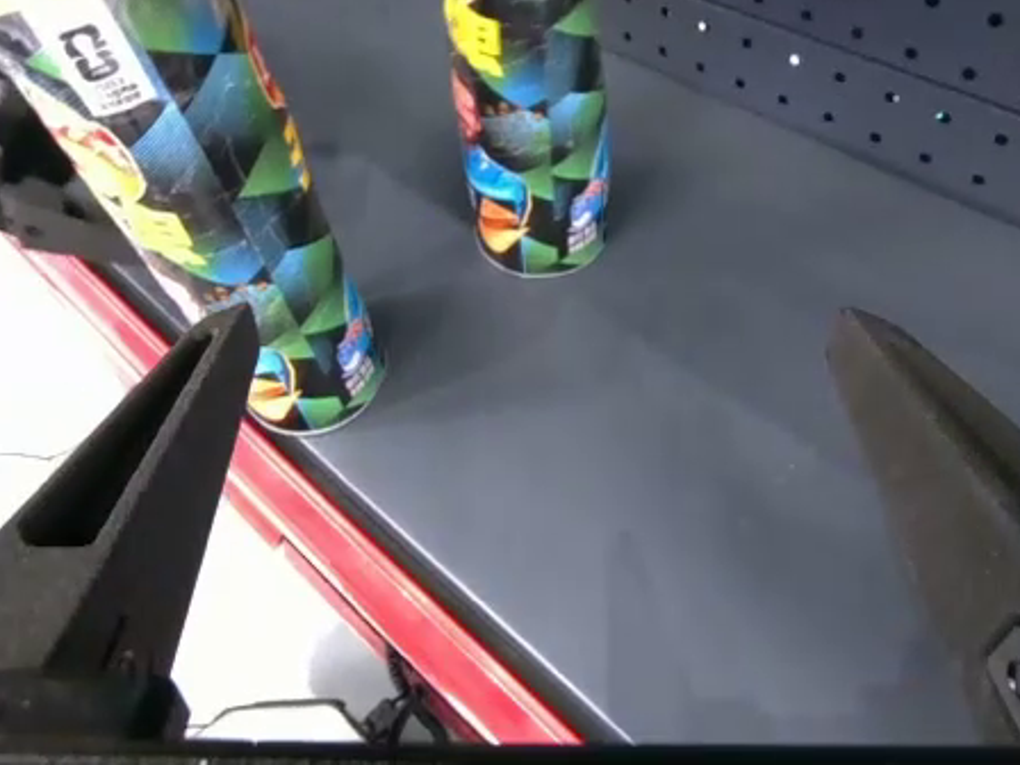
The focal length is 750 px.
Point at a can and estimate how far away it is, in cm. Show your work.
Pixel: (527, 83)
Opposite edges: (459, 115), (604, 101)
Apparent size = sqrt((604 - 459)^2 + (115 - 101)^2) = 146 px
Physical size ≈ 5.3 cm
Distance = focal length * physical size / apparent size = 750 * 5.3 / 146 = 27.2 cm
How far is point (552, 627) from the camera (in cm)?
25.6
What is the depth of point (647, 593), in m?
0.259
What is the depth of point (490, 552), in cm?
27.3
